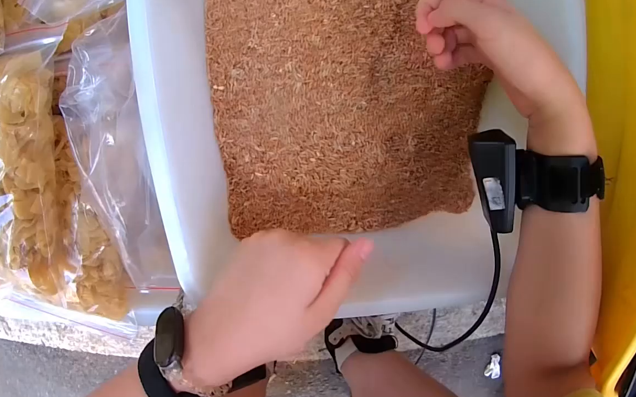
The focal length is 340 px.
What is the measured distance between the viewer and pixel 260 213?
302 mm

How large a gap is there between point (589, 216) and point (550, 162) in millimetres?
53

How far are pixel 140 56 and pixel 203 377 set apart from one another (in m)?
0.199

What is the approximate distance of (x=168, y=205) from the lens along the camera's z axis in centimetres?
20.2

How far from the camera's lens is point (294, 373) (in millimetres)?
743

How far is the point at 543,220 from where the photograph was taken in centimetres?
19.6

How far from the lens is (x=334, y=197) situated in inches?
11.74

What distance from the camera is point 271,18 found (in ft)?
0.859

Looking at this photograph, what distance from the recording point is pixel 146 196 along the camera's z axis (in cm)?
19.3

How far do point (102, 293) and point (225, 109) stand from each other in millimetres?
176

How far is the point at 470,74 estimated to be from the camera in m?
0.270

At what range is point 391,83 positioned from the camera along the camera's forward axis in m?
0.287

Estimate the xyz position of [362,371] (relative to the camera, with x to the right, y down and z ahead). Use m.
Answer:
(0.052, 0.189, 0.336)

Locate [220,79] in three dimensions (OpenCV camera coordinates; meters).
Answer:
(-0.078, -0.100, 0.259)

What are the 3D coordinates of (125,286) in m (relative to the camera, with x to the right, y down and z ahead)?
(-0.148, 0.065, 0.224)
